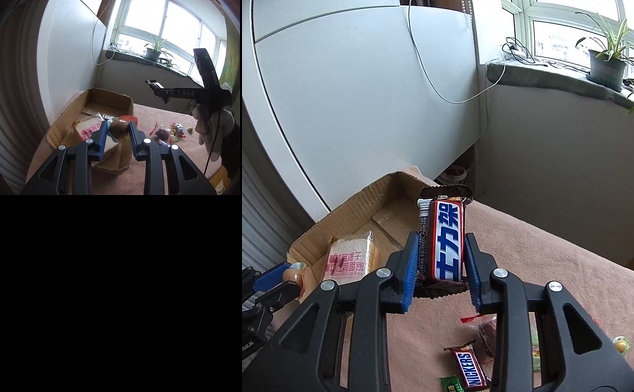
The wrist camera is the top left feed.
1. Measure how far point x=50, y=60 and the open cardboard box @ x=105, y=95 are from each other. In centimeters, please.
23 cm
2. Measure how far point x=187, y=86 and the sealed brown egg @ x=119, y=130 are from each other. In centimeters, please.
104 cm
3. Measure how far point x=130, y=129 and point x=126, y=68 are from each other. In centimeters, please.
72 cm
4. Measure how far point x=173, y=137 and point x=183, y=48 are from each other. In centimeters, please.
179 cm
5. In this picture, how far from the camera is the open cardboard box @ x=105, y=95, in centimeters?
35 cm
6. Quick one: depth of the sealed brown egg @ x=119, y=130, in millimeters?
113 mm
